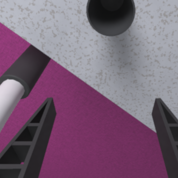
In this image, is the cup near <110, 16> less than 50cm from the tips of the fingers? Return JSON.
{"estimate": true}
